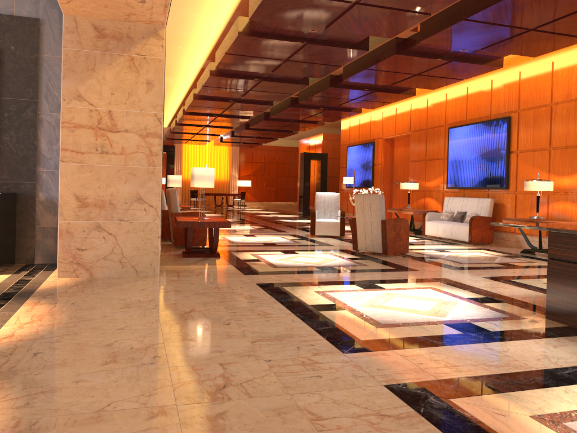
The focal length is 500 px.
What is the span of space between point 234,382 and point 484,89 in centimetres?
988

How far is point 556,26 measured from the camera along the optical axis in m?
6.71

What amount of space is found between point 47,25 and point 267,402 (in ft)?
18.5

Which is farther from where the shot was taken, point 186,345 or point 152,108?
point 152,108

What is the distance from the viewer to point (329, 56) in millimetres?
8505

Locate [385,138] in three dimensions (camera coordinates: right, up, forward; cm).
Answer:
(291, 175, 1502)

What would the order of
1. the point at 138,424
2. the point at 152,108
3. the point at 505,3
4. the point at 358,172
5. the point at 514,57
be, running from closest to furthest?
the point at 138,424, the point at 152,108, the point at 505,3, the point at 514,57, the point at 358,172

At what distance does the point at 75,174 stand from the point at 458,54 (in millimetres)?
6450

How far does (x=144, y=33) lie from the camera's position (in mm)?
5405

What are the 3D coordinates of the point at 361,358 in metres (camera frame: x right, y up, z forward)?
(0.43, -0.96, 2.95)

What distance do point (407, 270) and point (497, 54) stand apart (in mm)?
4403

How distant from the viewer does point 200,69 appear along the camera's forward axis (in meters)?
13.4

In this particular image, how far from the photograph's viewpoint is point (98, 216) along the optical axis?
5302 mm

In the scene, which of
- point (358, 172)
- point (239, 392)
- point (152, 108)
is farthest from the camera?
point (358, 172)

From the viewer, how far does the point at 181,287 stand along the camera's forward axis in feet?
16.0

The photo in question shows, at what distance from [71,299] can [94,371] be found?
72.9 inches

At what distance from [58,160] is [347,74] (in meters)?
6.00

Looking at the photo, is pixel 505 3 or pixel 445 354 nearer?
pixel 445 354

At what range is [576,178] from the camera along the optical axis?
846 centimetres

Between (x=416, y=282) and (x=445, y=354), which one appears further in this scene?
(x=416, y=282)

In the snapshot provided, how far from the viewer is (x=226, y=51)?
8.41 meters

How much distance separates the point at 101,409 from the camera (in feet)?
7.17

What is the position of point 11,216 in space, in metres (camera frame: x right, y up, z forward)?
(-3.20, -0.23, 5.77)
